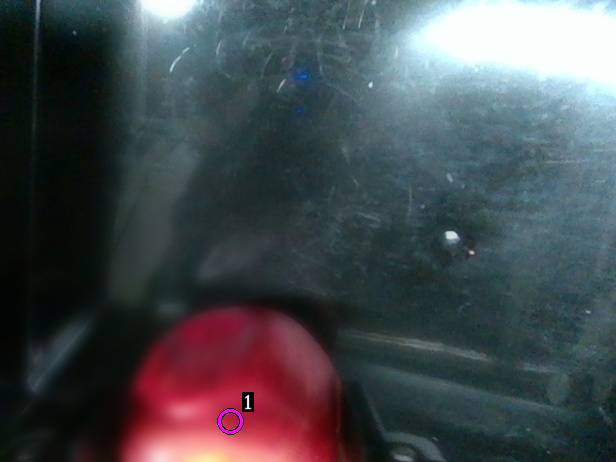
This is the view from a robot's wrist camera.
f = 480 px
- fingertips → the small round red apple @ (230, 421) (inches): 2
